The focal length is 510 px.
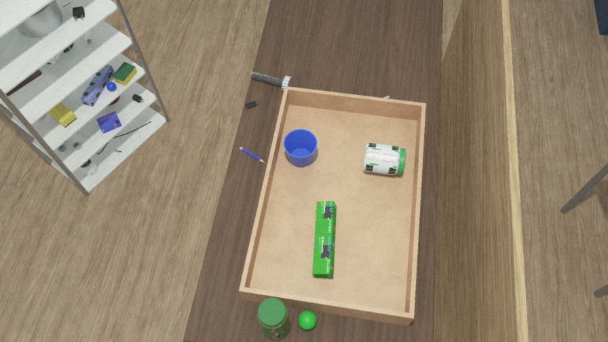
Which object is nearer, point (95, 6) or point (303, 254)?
point (303, 254)

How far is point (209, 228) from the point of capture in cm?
227.2

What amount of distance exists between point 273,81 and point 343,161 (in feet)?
1.088

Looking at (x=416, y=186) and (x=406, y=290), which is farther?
(x=416, y=186)

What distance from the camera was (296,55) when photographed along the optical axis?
1.617 metres

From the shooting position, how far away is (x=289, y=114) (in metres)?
1.503

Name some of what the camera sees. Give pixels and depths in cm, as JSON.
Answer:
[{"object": "jar", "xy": [273, 318], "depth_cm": 107.0}, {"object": "bolt", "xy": [273, 80], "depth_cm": 153.1}, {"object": "cup", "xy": [300, 146], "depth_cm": 143.7}, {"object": "ball", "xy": [307, 320], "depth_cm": 117.4}]

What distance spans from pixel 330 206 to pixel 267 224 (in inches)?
6.91

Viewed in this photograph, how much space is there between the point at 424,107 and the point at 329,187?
1.141 feet

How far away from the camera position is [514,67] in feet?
8.851

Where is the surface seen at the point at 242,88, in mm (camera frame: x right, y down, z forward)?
(-318, -427, 2650)

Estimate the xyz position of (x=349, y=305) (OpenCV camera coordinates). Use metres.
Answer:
(0.104, 0.303, 1.157)

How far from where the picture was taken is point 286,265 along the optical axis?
4.194ft

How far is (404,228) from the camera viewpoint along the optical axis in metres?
1.324

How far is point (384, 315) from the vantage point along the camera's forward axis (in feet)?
3.794

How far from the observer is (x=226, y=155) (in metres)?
2.456

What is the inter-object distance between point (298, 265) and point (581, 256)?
1.512m

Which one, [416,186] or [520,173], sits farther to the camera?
[520,173]
